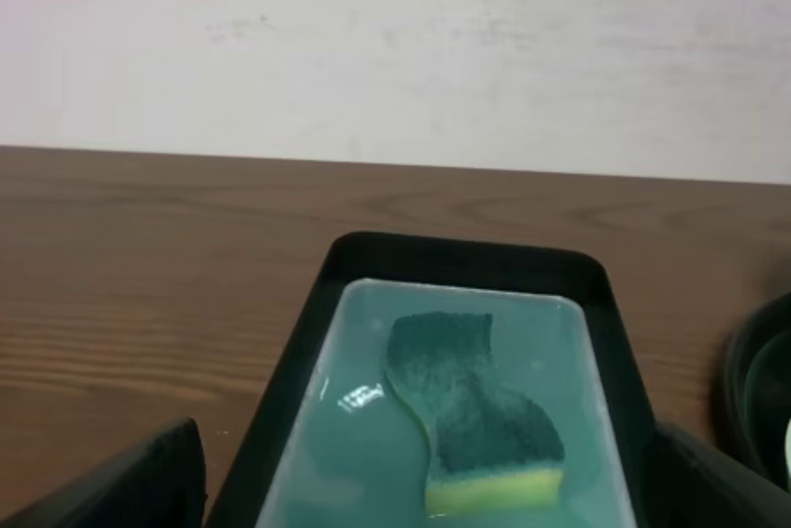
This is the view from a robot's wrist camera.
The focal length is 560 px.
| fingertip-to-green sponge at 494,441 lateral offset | right: 38mm |
